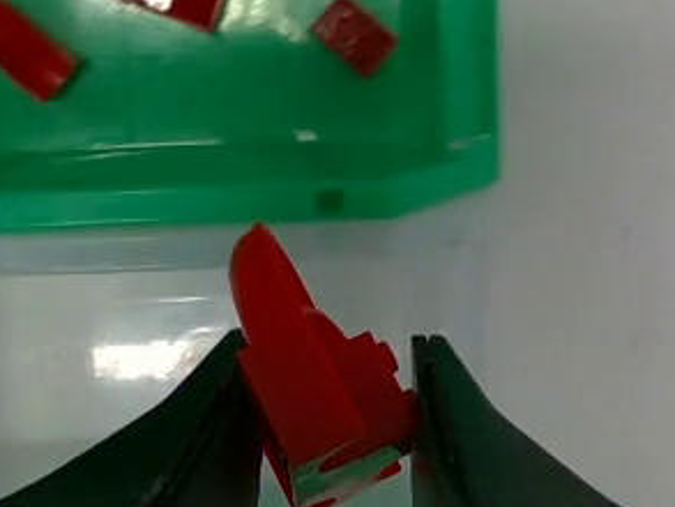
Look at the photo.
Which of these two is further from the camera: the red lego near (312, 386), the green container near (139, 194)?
green container
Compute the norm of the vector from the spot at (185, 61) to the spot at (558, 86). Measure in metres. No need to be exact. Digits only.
0.12
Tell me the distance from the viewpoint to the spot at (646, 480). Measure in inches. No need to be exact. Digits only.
13
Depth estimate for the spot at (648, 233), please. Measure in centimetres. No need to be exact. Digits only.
32
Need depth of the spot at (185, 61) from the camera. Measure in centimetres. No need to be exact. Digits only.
29
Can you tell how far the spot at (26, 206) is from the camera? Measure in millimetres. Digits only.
218
